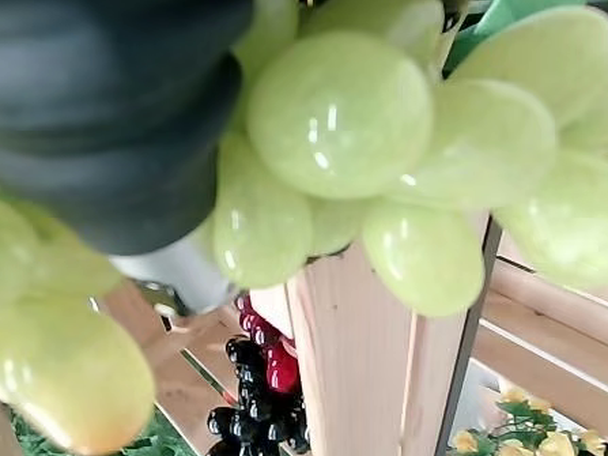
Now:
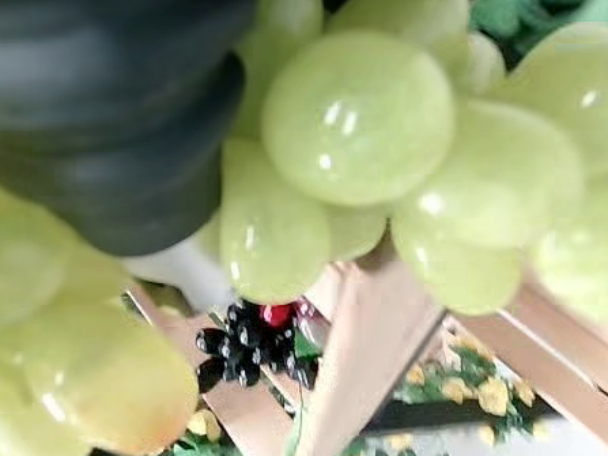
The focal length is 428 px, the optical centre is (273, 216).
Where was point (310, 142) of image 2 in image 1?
moved
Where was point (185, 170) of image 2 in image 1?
on the gripper
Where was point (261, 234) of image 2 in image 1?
moved
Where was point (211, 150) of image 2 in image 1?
on the gripper
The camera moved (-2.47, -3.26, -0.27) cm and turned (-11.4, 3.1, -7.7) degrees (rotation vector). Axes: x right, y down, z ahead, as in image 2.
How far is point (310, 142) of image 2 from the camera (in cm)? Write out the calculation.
Same point in image 1: it moved, so can't triangulate
Estimated depth: about 6.5 cm
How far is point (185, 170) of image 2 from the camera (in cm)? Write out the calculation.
Same point in image 1: it moves with the camera, so can't triangulate
Estimated depth: about 6.2 cm
